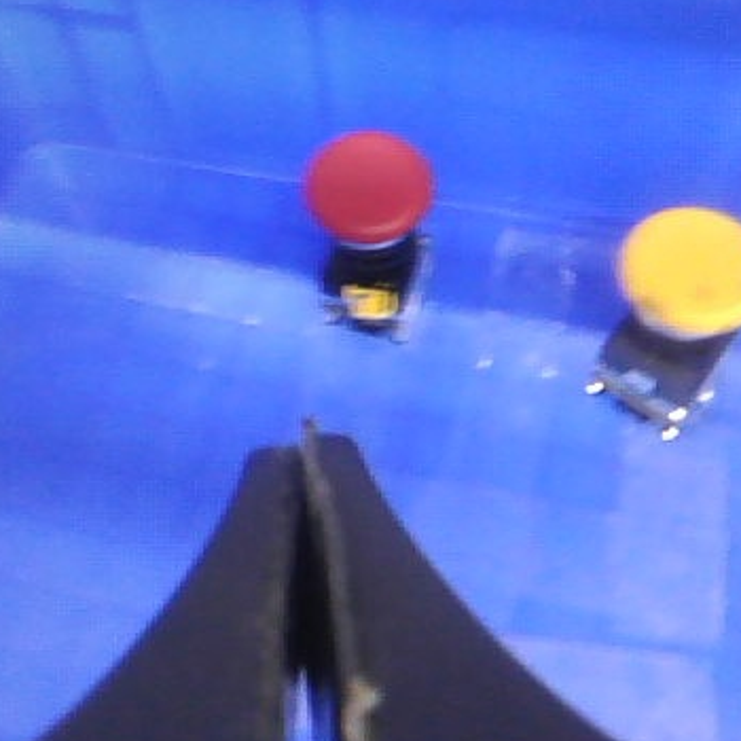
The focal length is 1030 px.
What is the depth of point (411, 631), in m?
0.077
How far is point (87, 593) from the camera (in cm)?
30.7
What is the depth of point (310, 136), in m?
0.362
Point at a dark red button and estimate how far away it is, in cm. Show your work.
Pixel: (367, 185)
Endpoints: (305, 187), (432, 187)
Size in the image = 432 - 305 = 127 px
Actual size ≈ 3.7 cm
Depth = focal length · actual size / size in the image = 1030 · 3.7 / 127 = 30.0 cm
